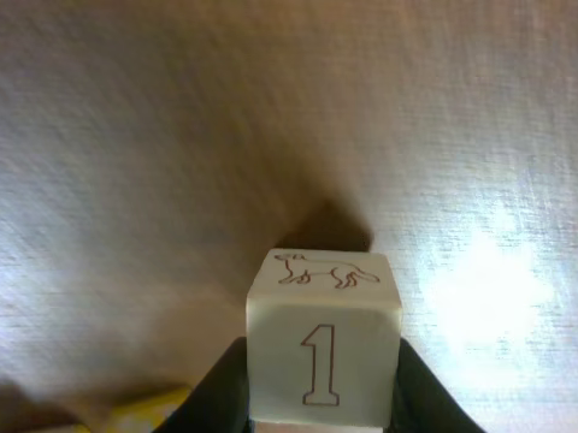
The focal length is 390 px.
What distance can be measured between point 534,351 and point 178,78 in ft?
0.447

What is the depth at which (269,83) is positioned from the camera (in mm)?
85

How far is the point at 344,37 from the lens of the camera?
3.17 inches

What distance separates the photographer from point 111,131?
9.0cm

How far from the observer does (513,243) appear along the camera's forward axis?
10.5 centimetres

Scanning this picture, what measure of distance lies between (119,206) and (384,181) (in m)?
0.066

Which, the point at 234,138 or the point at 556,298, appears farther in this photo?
the point at 556,298

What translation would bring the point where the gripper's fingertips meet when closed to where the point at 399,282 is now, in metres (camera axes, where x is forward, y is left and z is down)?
(0.016, -0.025, -0.016)

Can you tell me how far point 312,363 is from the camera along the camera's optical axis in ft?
0.245

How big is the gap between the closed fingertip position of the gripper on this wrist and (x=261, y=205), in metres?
0.040

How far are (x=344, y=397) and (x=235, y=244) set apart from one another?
4.7cm

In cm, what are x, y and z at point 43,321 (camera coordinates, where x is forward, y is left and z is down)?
(11.7, 7.0, 3.0)

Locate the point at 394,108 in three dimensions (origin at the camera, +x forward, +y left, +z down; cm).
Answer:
(8.7, -2.4, -2.5)

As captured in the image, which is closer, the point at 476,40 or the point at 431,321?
the point at 476,40

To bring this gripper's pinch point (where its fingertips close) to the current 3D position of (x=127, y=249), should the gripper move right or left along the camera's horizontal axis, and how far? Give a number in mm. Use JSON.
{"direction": "left", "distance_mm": 49}

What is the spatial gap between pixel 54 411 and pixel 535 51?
17.5 centimetres

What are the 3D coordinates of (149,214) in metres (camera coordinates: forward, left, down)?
(0.100, 0.035, 0.000)

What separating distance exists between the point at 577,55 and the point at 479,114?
24 millimetres

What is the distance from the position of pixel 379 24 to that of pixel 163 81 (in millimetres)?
47

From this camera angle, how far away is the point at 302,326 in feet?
0.238

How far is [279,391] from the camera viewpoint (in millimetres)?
77

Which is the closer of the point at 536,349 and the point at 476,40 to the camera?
the point at 476,40

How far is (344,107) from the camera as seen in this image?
0.287 ft

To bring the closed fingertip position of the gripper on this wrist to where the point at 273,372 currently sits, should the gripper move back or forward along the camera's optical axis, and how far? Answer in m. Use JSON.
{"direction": "back", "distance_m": 0.018}

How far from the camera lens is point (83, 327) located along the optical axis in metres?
0.118
